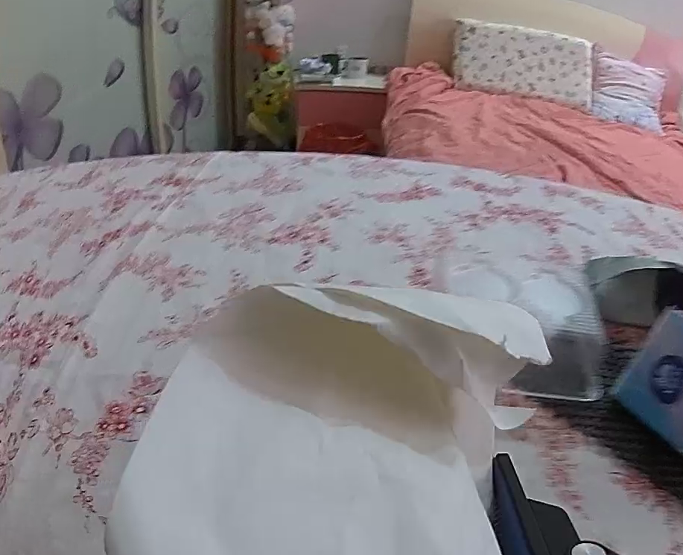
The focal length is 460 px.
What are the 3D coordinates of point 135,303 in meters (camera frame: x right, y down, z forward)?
(-0.119, 0.011, 0.247)

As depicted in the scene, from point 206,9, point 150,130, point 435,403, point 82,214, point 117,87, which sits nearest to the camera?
point 435,403

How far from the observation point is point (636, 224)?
1.191 ft

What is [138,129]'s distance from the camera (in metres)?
1.51

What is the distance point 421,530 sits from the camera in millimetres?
75

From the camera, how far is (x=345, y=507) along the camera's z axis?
0.08 metres

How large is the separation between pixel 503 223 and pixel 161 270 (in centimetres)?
24.5

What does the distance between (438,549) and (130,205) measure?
1.161 feet

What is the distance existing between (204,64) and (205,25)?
191mm

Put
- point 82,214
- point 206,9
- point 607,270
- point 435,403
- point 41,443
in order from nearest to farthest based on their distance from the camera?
point 435,403
point 41,443
point 607,270
point 82,214
point 206,9

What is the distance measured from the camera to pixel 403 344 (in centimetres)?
9.8

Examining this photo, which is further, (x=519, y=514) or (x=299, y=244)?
(x=299, y=244)

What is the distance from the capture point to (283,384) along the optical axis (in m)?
0.10

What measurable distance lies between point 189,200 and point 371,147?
5.416 ft

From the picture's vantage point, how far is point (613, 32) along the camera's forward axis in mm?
1823

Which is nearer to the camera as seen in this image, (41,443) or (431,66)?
(41,443)

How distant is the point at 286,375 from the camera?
0.316 ft

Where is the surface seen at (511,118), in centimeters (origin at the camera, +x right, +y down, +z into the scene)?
(60.8, -61.9, 158.2)

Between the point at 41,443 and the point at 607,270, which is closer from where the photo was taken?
the point at 41,443

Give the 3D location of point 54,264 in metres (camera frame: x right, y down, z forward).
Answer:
(-0.206, -0.019, 0.284)

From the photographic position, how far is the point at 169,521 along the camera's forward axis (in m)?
0.07

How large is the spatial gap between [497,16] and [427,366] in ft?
7.62

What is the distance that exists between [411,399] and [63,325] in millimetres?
224
